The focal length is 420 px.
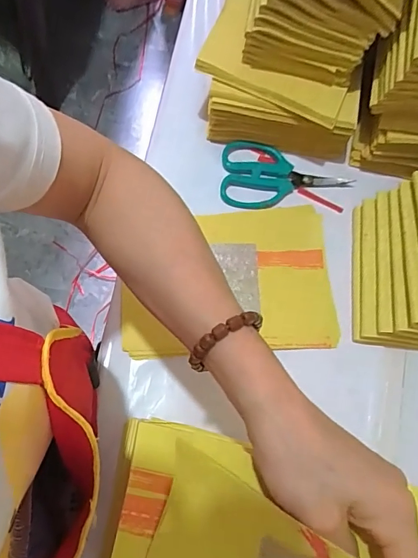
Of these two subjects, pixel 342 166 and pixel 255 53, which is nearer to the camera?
pixel 255 53

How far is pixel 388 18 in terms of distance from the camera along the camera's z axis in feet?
1.48

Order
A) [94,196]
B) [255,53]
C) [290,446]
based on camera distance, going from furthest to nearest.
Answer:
[255,53], [94,196], [290,446]

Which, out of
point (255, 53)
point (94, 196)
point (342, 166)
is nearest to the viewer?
point (94, 196)

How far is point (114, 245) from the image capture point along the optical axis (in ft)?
0.91

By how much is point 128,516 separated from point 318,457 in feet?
0.44

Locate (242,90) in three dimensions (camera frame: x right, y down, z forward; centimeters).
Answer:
(2.7, -19.9, 50.0)

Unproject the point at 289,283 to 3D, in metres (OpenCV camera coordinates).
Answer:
(0.082, 0.009, 0.507)

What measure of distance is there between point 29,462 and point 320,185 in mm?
476

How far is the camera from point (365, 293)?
0.50m

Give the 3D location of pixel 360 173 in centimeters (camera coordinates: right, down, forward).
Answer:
(17.2, -12.1, 57.7)

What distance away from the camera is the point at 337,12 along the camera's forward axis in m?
0.44

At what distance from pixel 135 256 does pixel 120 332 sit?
200 mm

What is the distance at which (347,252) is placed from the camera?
22.29 inches

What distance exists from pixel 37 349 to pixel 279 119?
1.345 feet

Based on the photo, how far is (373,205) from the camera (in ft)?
1.77

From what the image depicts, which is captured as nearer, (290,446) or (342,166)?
(290,446)

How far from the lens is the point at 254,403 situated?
22.8 cm

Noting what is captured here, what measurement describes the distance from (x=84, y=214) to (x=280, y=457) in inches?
7.43

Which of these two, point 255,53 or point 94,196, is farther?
point 255,53

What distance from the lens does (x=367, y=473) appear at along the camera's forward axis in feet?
0.71

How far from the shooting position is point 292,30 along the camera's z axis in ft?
1.52

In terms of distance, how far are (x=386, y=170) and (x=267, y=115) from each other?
166mm
